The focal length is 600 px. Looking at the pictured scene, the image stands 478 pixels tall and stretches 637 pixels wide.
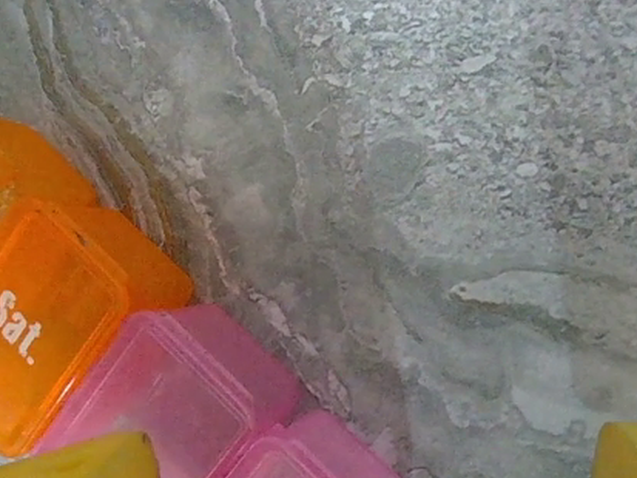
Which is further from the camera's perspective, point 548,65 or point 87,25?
point 87,25

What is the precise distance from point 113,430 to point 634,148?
96mm

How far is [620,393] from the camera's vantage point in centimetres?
9.4

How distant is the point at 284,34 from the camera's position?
11.5cm

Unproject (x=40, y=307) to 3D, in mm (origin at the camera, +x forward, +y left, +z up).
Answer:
(105, 46, -11)

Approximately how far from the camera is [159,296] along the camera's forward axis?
0.353 ft

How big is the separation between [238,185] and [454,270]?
44 millimetres

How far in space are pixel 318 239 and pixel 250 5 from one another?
0.047 meters

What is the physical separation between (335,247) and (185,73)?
0.047 metres

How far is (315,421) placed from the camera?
4.14 inches

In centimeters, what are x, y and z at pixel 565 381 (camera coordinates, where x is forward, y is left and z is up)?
(9.7, -4.1, -2.4)

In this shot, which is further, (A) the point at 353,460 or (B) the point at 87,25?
(B) the point at 87,25

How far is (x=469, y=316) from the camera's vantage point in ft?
0.337

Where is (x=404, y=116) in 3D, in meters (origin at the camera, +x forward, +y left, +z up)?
(0.107, -0.016, 0.022)

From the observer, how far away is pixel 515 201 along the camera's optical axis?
10.0cm

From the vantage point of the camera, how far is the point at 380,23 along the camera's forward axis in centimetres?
10.8

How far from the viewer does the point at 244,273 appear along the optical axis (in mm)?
117

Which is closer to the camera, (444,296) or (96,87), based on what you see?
(444,296)

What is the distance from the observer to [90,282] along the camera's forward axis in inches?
4.07

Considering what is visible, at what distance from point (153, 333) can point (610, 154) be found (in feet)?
0.262

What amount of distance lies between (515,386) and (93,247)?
0.246 ft
